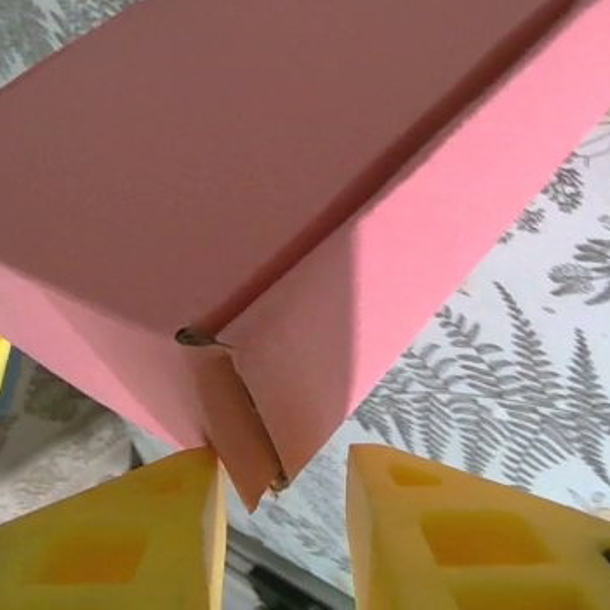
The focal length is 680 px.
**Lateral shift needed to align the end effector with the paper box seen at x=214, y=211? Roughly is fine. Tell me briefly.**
It comes to 11 mm to the left.

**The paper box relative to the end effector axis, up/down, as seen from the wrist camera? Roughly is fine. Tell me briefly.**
Moving 29 mm up aligns it.

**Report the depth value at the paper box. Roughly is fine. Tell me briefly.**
105 mm from the camera.

